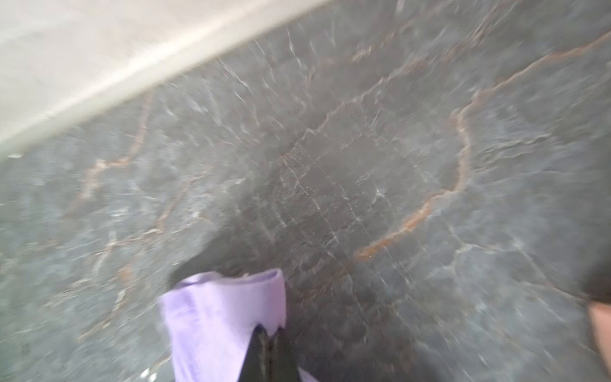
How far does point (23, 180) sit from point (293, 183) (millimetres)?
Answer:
Taking depth into account, point (293, 183) and point (23, 180) are 268 millimetres apart.
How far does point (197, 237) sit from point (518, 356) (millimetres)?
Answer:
Taking depth into account, point (518, 356) and point (197, 237) are 211 millimetres apart.
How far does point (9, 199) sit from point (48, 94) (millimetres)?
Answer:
Taking depth into account, point (48, 94) and point (9, 199) are 106 millimetres apart.
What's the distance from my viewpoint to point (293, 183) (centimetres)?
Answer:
Point (293, 183) appears at a camera distance of 20.7 centimetres.
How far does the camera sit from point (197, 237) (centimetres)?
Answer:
The camera sees point (197, 237) at a depth of 21.7 centimetres.
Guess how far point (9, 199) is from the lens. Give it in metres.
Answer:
The camera is separated from point (9, 199) by 0.251 metres.
